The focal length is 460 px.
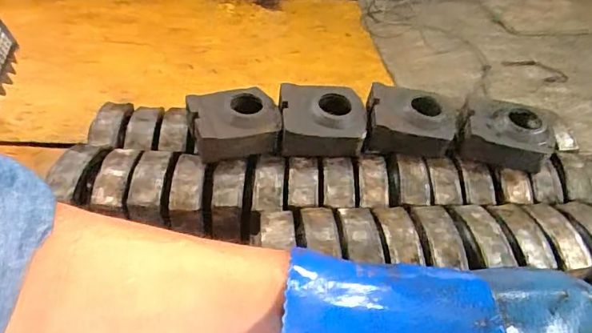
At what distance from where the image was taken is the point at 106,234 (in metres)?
0.268

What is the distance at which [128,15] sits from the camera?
1.870 m

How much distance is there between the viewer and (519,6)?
2120mm

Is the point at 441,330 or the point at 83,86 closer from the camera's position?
the point at 441,330

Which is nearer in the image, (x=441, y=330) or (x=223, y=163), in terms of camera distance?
(x=441, y=330)

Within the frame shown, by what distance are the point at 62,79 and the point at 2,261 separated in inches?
59.88

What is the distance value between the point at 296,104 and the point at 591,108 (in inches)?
45.98

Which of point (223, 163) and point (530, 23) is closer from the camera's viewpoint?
point (223, 163)

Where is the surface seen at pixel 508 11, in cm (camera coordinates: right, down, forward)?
(95.5, -69.6, 206.8)

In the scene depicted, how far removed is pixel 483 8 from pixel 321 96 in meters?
1.387

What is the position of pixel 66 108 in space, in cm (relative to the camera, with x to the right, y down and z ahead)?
(-71.9, -18.1, 143.8)

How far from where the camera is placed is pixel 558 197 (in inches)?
38.80

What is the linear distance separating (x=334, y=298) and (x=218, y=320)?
6.5 centimetres

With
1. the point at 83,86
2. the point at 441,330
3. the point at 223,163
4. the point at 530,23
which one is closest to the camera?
the point at 441,330

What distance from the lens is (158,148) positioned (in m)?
1.025

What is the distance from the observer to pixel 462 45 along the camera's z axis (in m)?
1.824

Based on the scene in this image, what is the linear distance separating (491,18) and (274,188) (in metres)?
1.567

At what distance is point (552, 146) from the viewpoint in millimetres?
984

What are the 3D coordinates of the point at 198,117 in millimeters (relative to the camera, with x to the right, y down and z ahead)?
(-206, -104, 975)

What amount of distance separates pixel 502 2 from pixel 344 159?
5.214ft

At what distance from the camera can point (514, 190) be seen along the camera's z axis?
0.985 metres

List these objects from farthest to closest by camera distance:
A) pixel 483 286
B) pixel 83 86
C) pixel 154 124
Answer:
pixel 83 86 > pixel 154 124 > pixel 483 286

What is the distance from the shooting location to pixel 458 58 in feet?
5.665
